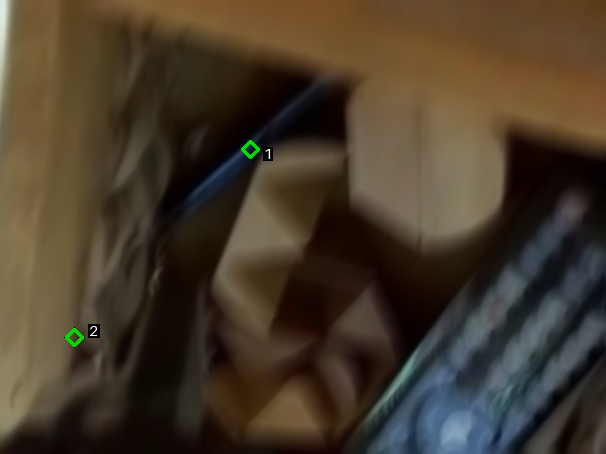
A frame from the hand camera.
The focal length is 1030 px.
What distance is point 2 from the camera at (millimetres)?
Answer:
Point 2 sits about 290 millimetres away.
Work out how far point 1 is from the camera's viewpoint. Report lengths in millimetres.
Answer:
It's about 308 millimetres away.
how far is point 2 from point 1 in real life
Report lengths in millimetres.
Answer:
Roughly 75 millimetres in a straight line.
